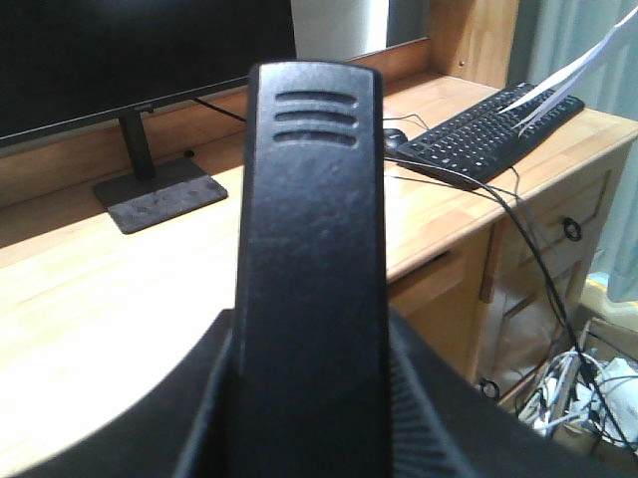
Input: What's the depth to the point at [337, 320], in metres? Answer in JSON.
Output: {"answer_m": 0.102}
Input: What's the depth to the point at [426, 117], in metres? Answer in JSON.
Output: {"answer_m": 1.053}
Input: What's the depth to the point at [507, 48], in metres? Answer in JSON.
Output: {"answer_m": 1.121}
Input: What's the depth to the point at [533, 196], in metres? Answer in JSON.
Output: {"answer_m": 0.783}
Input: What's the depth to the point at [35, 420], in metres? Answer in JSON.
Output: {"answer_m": 0.467}
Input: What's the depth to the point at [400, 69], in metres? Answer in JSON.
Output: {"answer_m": 1.253}
